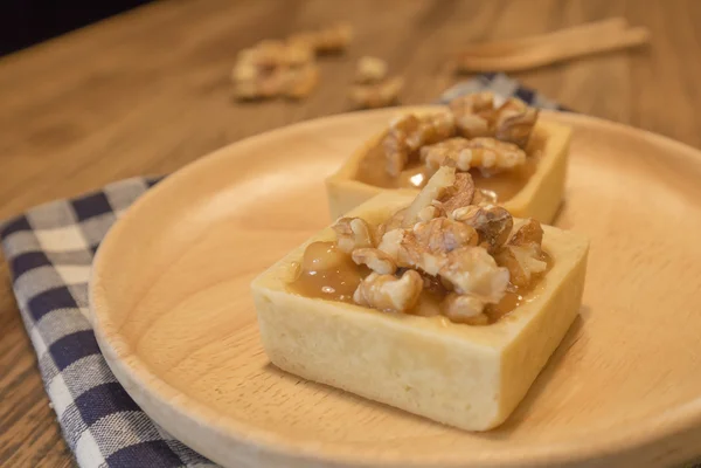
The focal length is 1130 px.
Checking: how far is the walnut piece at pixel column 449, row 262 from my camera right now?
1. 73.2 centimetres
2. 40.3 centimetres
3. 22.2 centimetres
3
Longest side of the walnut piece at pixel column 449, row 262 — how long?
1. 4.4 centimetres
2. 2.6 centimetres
2
